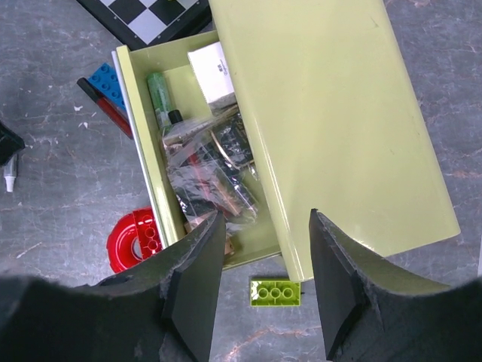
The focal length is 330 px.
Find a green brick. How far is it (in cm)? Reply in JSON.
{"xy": [273, 292], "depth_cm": 42.7}
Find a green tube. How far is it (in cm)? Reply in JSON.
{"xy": [162, 105], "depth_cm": 35.5}
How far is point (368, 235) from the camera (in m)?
0.264
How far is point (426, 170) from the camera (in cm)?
26.8
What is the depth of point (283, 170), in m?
0.273
